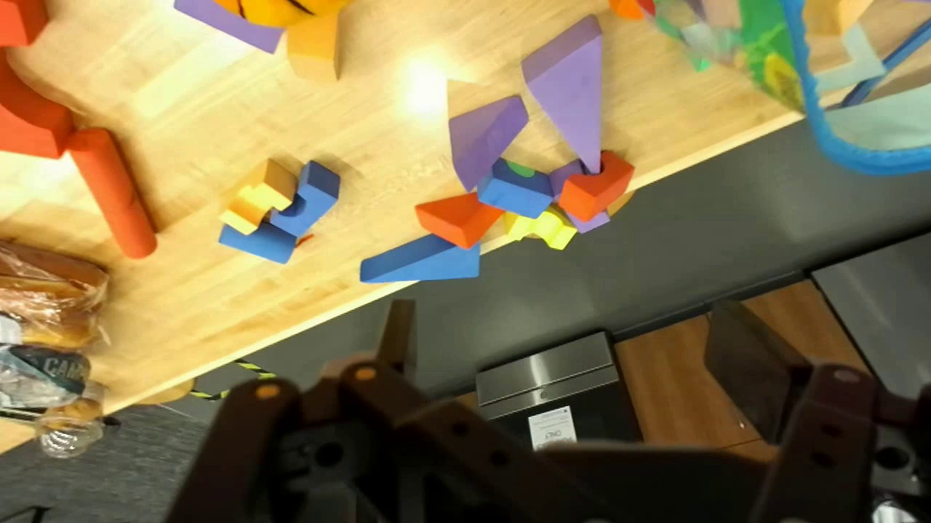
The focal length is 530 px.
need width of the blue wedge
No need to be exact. 5 centimeters
